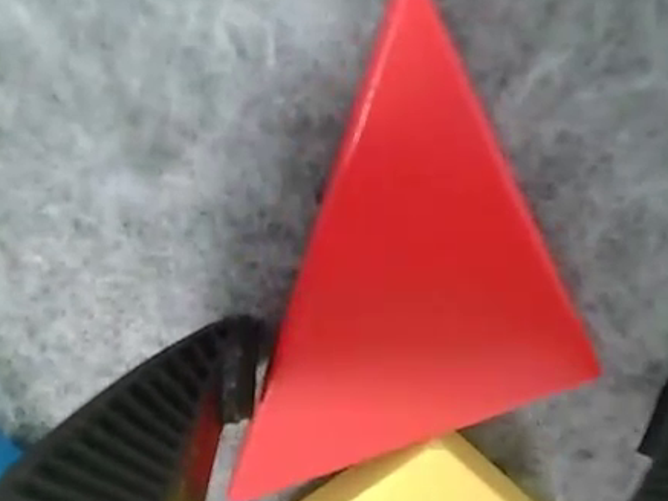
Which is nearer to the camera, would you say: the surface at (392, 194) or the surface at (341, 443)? The surface at (392, 194)
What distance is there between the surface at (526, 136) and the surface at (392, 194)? 0.8 inches
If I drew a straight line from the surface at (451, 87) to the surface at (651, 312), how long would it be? 2.0 inches
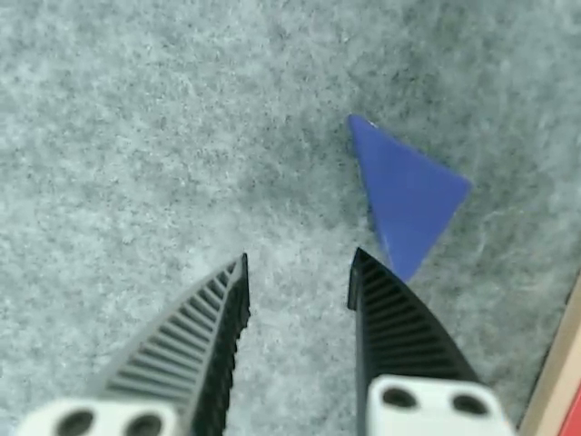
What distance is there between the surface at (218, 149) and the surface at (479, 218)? 3.7 inches
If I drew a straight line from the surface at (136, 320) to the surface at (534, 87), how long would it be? 6.3 inches
